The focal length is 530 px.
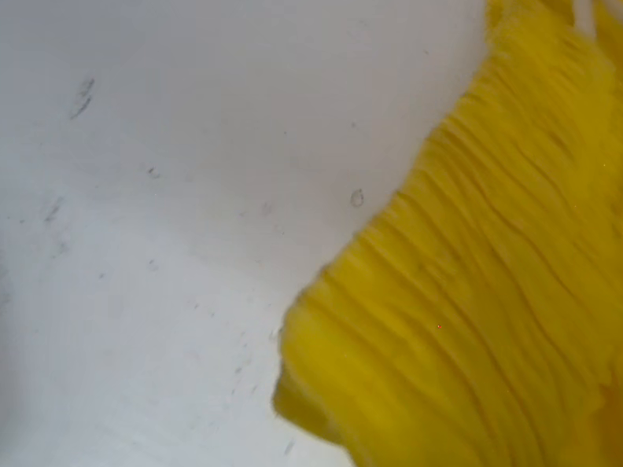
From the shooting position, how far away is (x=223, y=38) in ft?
0.603

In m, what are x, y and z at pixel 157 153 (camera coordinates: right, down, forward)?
(-0.046, -0.024, 0.186)

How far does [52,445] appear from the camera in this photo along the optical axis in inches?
7.40

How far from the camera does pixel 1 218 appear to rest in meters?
0.190

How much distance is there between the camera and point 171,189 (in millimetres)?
185

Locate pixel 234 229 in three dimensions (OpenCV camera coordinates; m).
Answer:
(-0.022, -0.002, 0.183)

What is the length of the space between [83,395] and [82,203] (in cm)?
5.5

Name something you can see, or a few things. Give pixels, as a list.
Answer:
- waistband (477, 314)

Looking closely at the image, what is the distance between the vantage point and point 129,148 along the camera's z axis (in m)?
0.186

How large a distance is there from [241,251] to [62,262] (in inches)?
2.08

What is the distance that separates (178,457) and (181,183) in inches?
3.15

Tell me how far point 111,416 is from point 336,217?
0.290 ft

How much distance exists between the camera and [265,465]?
18.1 cm

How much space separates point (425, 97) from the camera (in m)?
0.177

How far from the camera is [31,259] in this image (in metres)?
0.189
